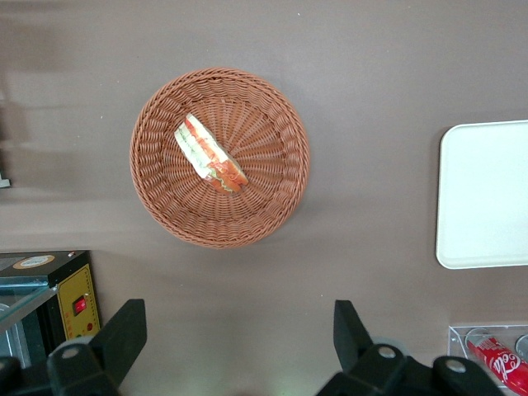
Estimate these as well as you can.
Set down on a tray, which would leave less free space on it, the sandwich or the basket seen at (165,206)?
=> The basket
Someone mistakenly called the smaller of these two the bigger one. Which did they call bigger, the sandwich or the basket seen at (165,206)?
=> The sandwich
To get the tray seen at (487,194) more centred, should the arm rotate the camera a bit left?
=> No
